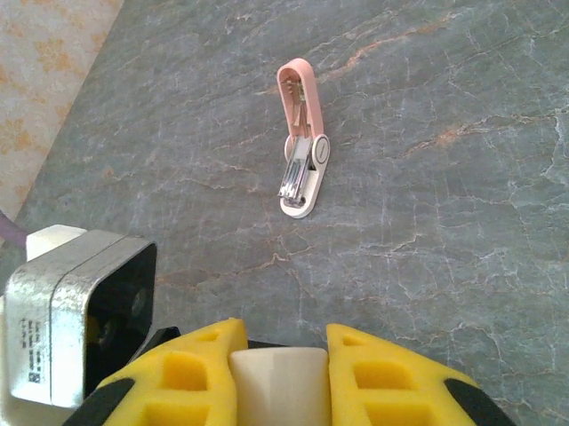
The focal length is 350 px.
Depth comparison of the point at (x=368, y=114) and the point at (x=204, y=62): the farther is the point at (x=204, y=62).
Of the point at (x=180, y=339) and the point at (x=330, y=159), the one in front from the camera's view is the point at (x=180, y=339).
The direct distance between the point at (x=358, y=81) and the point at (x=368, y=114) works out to 36 mm.
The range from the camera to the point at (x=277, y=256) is 272 mm.
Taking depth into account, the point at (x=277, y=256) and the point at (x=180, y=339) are 194 mm apart.
